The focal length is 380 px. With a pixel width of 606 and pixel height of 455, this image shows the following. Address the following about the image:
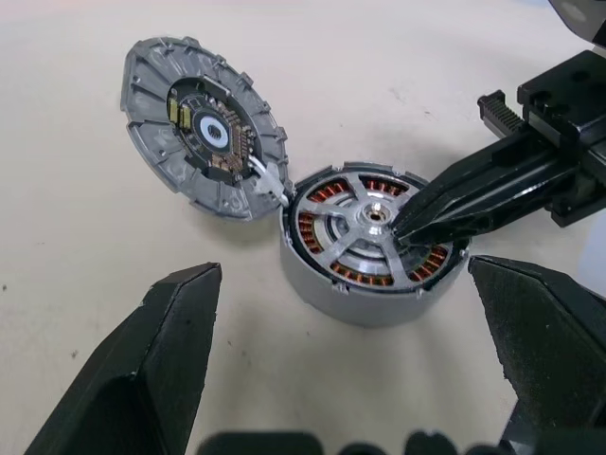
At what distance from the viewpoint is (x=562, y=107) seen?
133mm

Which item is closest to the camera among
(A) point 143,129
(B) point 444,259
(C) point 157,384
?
(C) point 157,384

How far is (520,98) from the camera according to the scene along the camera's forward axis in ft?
0.490

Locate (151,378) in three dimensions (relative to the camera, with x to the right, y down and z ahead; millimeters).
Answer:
(-25, 25, 62)

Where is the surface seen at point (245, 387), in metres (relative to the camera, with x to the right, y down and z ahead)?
(-0.022, 0.060, 0.141)

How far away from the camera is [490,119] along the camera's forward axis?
7.11 inches

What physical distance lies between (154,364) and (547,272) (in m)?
0.081

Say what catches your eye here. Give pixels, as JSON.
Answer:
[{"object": "short white wire", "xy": [270, 180]}]

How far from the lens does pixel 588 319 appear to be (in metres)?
0.065

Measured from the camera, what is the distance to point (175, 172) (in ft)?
0.432

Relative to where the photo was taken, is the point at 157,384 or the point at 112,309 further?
the point at 112,309

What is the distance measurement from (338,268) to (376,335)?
3.5cm

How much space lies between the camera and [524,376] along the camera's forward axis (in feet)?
0.262

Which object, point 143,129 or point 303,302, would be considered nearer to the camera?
point 143,129

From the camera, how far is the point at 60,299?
16.0 centimetres

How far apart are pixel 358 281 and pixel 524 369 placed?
0.250ft

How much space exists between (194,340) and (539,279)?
75 mm

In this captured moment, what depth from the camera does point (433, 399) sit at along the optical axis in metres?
0.146
